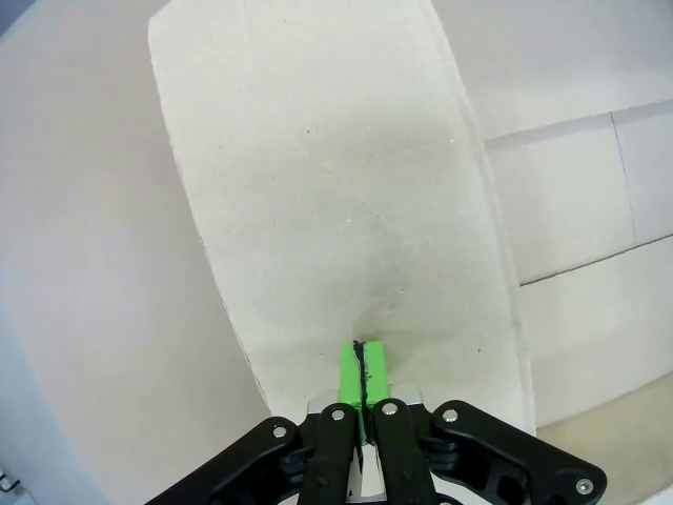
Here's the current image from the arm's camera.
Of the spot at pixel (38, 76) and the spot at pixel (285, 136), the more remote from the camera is the spot at pixel (38, 76).
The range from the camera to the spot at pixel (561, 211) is 21.5 centimetres.
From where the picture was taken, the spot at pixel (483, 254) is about 14.7 centimetres away.
